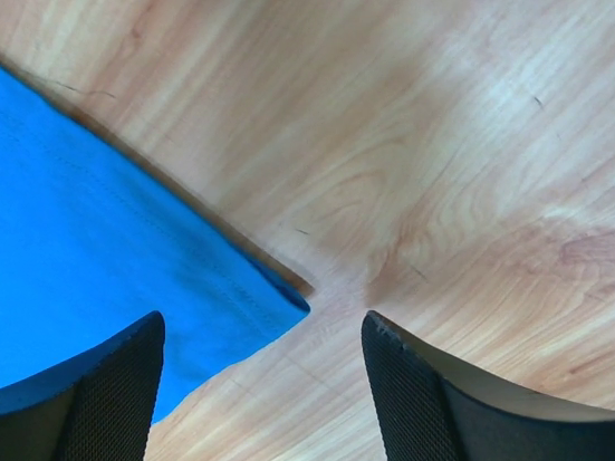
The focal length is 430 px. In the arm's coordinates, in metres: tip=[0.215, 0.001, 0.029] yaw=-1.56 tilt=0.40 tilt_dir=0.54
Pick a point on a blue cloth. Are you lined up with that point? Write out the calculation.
Blue cloth: at (50, 242)
Going straight down, the gripper lands at: (270, 307)
Error right in the image: about -0.088 m
Error up in the image: about 0.017 m
Image right, in the arm's axes = (cos(yaw), sin(yaw)) = (cos(-1.56), sin(-1.56)) = (0.011, -1.000)
Image up, in the arm's axes = (-sin(yaw), cos(yaw)) = (1.000, 0.011)
Move = error right * image right + error up * image up = -0.088 * (0.011, -1.000) + 0.017 * (1.000, 0.011) = (0.016, 0.088) m
Goal = tip + move = (0.215, 0.001) + (0.016, 0.088) = (0.231, 0.089) m
Distance to move = sqrt(0.016^2 + 0.088^2) = 0.089 m
Lined up (within 0.02 m)? 0.089 >= 0.02, so no
